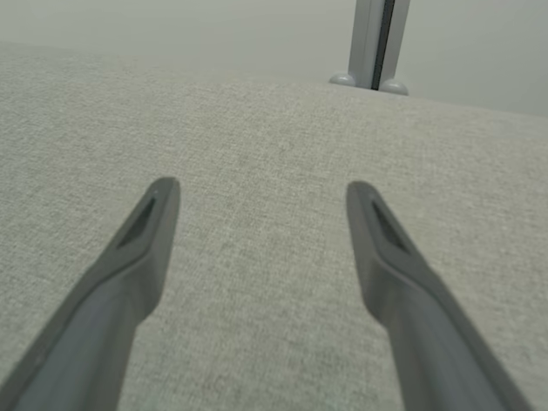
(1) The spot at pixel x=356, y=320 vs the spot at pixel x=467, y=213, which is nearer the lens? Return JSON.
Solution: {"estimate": "spot at pixel x=356, y=320"}
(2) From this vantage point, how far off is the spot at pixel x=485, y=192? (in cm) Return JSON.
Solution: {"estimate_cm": 20.1}
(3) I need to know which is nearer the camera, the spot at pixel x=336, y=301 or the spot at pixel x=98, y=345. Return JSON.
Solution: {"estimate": "spot at pixel x=98, y=345"}
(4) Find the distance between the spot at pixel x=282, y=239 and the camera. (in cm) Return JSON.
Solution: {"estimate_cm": 17.4}
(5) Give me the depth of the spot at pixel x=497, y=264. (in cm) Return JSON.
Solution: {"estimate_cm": 16.7}
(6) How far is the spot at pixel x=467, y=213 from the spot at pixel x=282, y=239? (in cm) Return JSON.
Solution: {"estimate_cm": 8.4}
